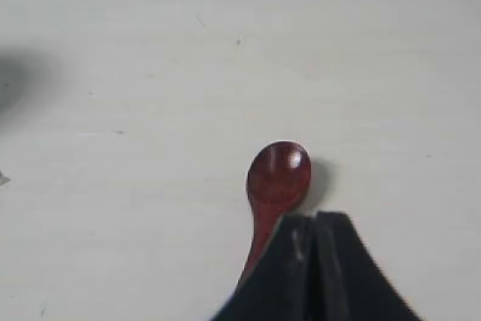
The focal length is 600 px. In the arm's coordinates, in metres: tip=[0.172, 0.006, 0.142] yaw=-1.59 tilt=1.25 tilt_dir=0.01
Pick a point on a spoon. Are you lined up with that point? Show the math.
Spoon: pixel (279, 176)
Where the gripper would land if lowered vertically: below the image
Gap right in the image ≈ -0.033 m
Gap up in the image ≈ 0.177 m
Image right, in the arm's axes = (cos(yaw), sin(yaw)) = (cos(-1.59), sin(-1.59)) = (-0.019, -1.000)
Image up, in the arm's axes = (-sin(yaw), cos(yaw)) = (1.000, -0.019)
Move = gap right · image right + gap up · image up = -0.033 · (-0.019, -1.000) + 0.177 · (1.000, -0.019) = (0.178, 0.030) m
Goal = tip + move = (0.172, 0.006) + (0.178, 0.030) = (0.350, 0.036) m
Length of the move = √(0.178² + 0.030²) = 0.181 m
Lined up (within 0.02 m)? 0.181 ≥ 0.02, so no
